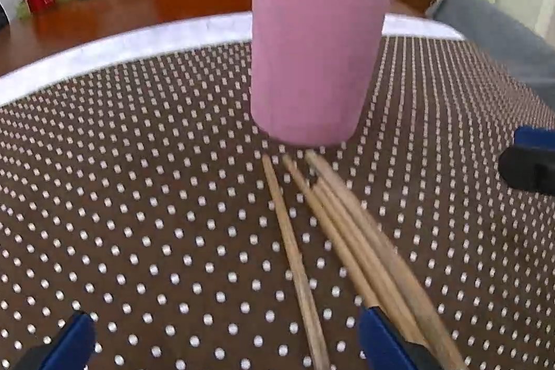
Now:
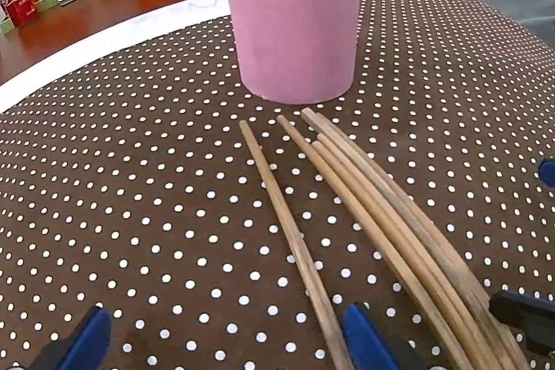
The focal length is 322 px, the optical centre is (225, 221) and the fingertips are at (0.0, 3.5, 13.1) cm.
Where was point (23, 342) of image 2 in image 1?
[14, 341]
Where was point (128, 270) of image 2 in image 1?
[125, 286]
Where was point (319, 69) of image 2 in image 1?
[326, 116]
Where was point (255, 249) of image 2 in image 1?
[247, 283]
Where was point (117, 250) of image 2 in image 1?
[116, 265]
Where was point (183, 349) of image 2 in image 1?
[173, 367]
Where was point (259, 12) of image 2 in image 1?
[281, 56]
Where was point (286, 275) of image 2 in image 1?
[274, 310]
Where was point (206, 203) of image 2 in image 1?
[205, 232]
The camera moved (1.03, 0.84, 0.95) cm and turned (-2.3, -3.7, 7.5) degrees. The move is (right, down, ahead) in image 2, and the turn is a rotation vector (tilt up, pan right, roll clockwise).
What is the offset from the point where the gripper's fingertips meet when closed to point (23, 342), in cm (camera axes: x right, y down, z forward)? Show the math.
In image 1: (14, 341)
Lens distortion: significant, but it mostly cancels in the depth
Without the rotation = (14, 341) rotated by (2.3, 3.7, -7.5) degrees = (61, 346)
Disparity in x = 61 - 23 = 38 px
Pixels from centre = 61 - 225 = -164 px
Depth = (focal length * move right - pixels from centre * move ahead) / disparity = (322 * 1.03 - (-164) * 0.95) / 38 = (331.66 - (-155.8)) / 38 = 487.46 / 38 = 12.8 cm
Right of the camera ≈ -10.0 cm
Down from the camera ≈ 6.0 cm
Offset = (right, down, depth) - fingertips = (-10.0, 6.0, 12.8) - (0.0, 3.5, 13.1) = (-10.0, 2.5, -0.3) cm
Between the fingers? no
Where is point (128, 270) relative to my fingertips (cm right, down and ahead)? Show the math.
In image 1: (125, 286)
Lens distortion: small
Without the rotation = (125, 286) rotated by (2.3, 3.7, -7.5) degrees = (156, 283)
Disparity in x = 156 - 128 = 28 px
Pixels from centre = 156 - 225 = -69 px
Depth = (focal length * move right - pixels from centre * move ahead) / disparity = (322 * 1.03 - (-69) * 0.95) / 28 = (331.66 - (-65.55)) / 28 = 397.21 / 28 = 14.2 cm
Right of the camera = (x - centre x) * depth / focal length = (128 - 225) * 14.2 / 322 = -4.3 cm
Down from the camera = (y - centre y) * depth / focal length = (270 - 221) * 14.2 / 322 = 2.2 cm
Offset = (right, down, depth) - fingertips = (-4.3, 2.2, 14.2) - (0.0, 3.5, 13.1) = (-4.3, -1.3, 1.1) cm
Between the fingers? maybe
